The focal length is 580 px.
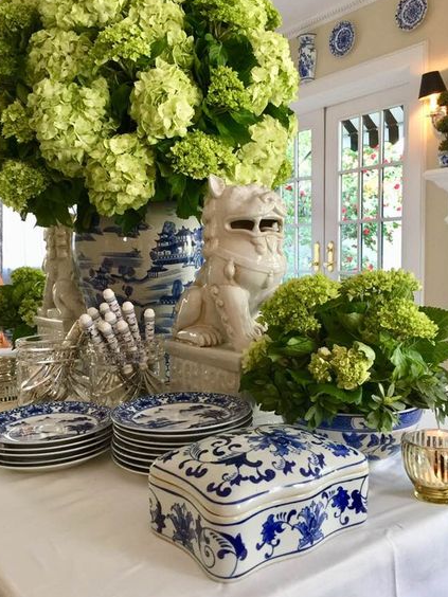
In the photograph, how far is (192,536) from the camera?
51 centimetres

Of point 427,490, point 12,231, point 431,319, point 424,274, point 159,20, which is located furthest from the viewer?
point 12,231

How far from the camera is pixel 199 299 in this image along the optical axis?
957 millimetres

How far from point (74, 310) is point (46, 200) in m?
0.24

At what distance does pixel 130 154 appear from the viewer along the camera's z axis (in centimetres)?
92

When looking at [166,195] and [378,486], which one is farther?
[166,195]

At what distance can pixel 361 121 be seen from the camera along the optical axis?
3.88 meters

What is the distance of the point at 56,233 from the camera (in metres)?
1.17

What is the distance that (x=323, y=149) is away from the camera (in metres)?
4.15

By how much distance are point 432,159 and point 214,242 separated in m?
2.75

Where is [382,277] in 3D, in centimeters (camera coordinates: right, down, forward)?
(19, -3, 71)

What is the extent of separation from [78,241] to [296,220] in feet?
11.3

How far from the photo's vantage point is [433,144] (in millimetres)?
3286

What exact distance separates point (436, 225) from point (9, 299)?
2.61 meters

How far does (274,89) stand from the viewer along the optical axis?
102 cm

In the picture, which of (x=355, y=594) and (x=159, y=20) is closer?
(x=355, y=594)

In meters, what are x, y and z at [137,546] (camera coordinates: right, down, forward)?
(-0.08, 0.22, 0.53)

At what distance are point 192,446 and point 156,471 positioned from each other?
1.7 inches

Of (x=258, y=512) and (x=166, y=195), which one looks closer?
(x=258, y=512)

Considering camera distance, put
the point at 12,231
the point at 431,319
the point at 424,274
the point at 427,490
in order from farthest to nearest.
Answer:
the point at 12,231, the point at 424,274, the point at 431,319, the point at 427,490

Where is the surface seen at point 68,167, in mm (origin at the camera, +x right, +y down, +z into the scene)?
(-260, -218, 964)

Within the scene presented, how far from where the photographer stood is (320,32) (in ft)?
12.9

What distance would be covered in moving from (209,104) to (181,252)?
0.26m
